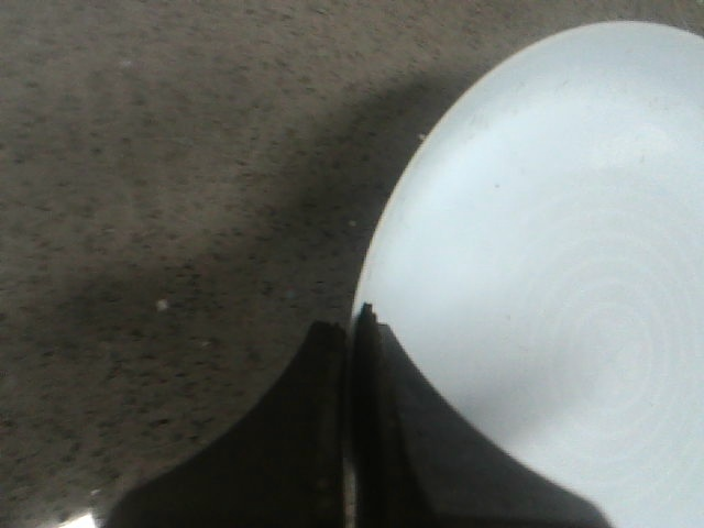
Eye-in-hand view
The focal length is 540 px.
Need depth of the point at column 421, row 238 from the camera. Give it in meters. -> 0.153 meters
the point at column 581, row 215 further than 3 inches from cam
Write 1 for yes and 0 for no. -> 1
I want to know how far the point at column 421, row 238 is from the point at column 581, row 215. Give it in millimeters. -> 58 millimeters
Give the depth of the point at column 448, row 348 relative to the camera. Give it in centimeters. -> 15.9 centimeters
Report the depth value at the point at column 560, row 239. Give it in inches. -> 6.7 inches
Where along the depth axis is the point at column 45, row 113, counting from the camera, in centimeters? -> 19.0 centimeters
